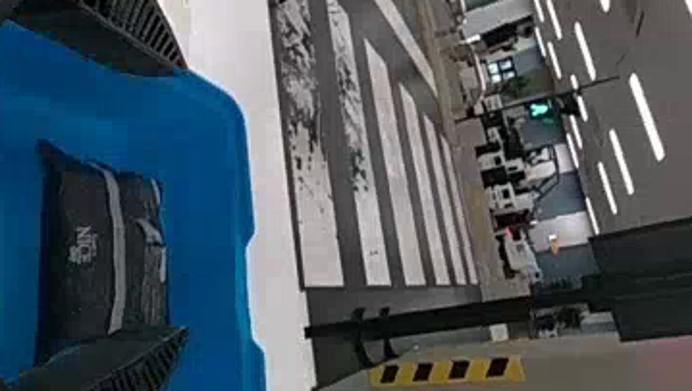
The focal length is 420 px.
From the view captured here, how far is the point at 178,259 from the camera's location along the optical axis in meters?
0.329

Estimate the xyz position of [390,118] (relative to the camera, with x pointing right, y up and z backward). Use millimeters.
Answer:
(406, 708, -3860)

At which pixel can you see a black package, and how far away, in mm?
(81,249), 258 mm

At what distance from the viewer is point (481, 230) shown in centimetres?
625.5

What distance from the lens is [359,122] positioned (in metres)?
3.132

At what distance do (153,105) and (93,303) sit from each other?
149 millimetres

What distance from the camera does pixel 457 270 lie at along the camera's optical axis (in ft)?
15.993

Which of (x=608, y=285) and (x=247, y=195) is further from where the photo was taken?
(x=608, y=285)

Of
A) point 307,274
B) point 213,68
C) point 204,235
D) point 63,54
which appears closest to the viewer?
point 63,54

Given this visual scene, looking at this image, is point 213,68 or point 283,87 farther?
point 283,87

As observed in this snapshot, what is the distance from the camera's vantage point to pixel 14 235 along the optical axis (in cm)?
24.4

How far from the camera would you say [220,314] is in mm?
310

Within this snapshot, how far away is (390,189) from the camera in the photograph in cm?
337.5

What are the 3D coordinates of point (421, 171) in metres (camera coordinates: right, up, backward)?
(0.785, 0.241, -4.395)

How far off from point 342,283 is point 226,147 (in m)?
1.988

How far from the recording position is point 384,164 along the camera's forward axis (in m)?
3.419

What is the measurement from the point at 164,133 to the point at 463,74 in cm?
722.1

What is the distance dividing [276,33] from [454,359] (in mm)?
1980
